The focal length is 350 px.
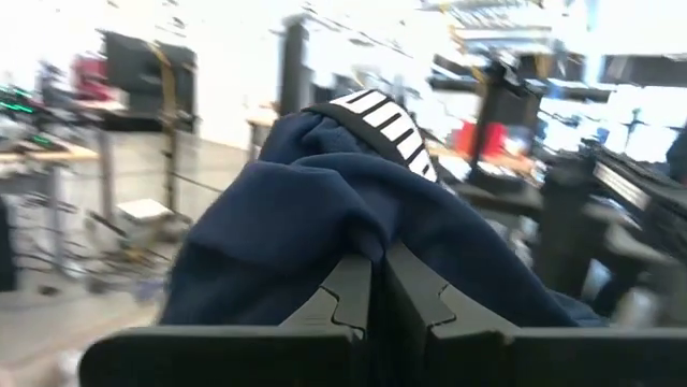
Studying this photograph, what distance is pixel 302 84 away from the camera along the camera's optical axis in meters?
1.919

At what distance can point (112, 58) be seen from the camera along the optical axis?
2.129 m

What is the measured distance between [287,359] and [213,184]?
4.271m

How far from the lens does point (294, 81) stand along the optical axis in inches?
75.28

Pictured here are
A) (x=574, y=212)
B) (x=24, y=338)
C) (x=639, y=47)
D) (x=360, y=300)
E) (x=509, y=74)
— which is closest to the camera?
(x=360, y=300)

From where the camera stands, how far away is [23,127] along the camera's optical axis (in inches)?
75.18

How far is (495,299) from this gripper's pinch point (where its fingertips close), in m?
0.042

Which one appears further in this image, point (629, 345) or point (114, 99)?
point (114, 99)

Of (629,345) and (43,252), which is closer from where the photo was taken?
(629,345)

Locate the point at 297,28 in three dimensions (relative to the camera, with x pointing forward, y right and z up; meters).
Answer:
(1.826, -0.254, 0.886)

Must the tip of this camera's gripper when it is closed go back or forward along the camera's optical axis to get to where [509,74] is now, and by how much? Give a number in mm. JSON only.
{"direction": "forward", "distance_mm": 968}

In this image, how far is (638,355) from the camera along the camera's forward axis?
0.035 metres

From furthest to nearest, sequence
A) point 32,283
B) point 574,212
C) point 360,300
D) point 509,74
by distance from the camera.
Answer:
point 32,283 → point 509,74 → point 574,212 → point 360,300

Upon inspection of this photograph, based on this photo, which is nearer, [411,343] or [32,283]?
[411,343]

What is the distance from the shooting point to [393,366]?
8.6cm

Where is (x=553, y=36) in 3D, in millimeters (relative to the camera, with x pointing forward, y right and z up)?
(3691, 2223, 1722)

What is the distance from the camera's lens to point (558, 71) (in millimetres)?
3762

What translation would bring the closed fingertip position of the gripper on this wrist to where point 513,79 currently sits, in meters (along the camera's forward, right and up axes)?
(0.981, 0.519, 0.390)

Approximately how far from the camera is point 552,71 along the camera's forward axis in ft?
12.398

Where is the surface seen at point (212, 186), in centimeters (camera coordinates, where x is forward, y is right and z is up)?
(397.6, -153.6, 11.7)

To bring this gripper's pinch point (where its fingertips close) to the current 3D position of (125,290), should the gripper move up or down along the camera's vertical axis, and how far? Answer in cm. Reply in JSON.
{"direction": "down", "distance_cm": 56.2}

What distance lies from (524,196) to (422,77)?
11.141 ft

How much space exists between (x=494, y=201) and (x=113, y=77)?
2.346 metres

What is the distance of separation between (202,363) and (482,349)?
0.033 metres

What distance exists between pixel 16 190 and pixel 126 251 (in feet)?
2.929

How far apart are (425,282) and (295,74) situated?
197.3cm

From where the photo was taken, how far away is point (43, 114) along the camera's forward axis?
200.7cm
